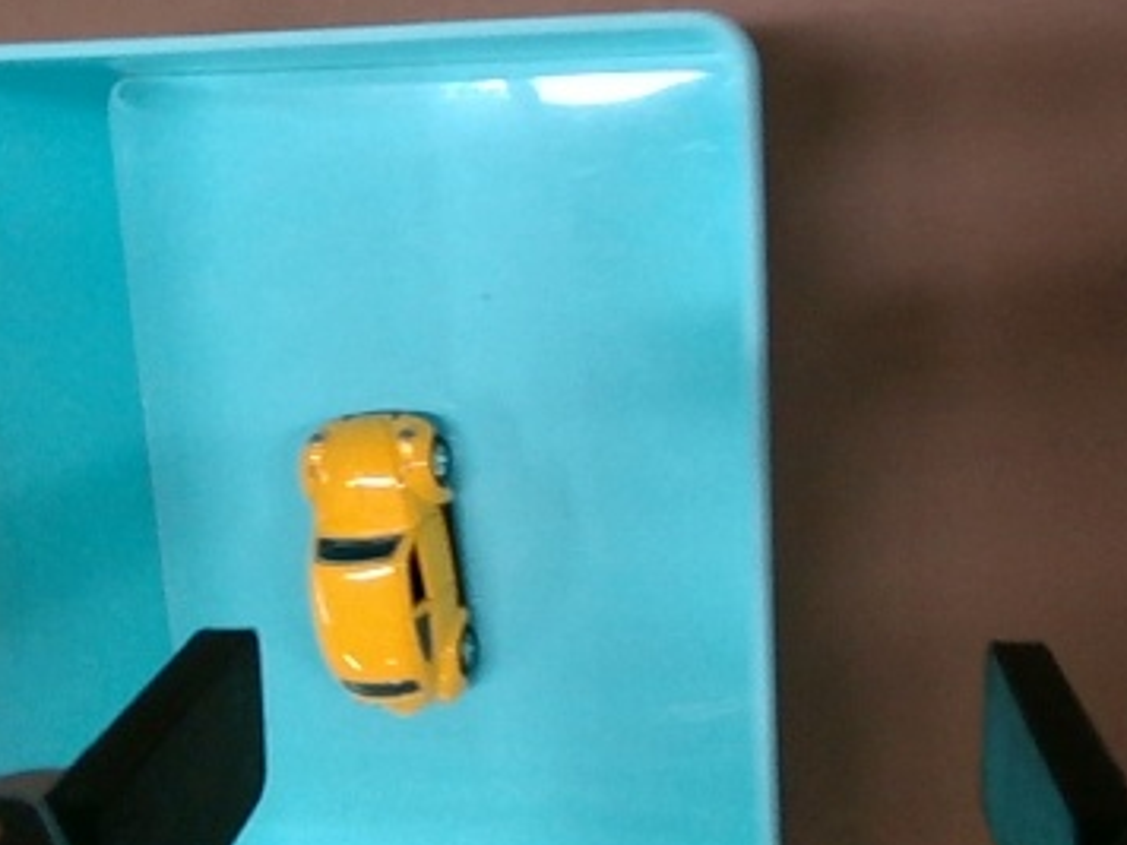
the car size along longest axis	4.1 inches.
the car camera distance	15.7 inches.
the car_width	1.8 inches.
